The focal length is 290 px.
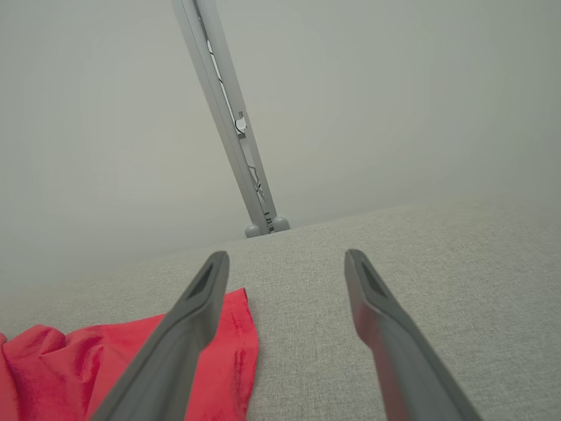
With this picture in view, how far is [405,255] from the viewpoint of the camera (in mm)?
310

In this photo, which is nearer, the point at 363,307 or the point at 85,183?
the point at 363,307

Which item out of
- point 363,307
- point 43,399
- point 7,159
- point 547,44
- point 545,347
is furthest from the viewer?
point 7,159

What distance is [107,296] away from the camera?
37.8cm

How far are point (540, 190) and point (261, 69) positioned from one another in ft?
2.274

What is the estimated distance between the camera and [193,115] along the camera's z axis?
1.943ft

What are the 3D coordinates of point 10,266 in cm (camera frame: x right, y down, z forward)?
(-74.8, 15.5, 77.8)

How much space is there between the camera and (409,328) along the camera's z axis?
0.229 feet

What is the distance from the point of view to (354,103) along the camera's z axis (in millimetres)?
580

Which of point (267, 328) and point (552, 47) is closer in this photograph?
point (267, 328)

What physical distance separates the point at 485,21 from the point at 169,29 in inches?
22.52

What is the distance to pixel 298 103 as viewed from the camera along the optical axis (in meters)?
0.585

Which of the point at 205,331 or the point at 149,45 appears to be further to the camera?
the point at 149,45

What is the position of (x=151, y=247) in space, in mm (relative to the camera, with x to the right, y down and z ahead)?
(-334, 96, 748)

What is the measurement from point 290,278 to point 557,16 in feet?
2.185

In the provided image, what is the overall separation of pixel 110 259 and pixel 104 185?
219mm

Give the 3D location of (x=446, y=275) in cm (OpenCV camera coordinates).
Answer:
(15.9, 6.2, 27.2)

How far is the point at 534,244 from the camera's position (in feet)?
0.924

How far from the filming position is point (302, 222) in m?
0.727

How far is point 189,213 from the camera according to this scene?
2.296ft

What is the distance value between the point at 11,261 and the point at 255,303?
0.857m

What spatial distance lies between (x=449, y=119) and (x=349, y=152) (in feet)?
0.690

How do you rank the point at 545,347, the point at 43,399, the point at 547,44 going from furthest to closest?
the point at 547,44
the point at 43,399
the point at 545,347
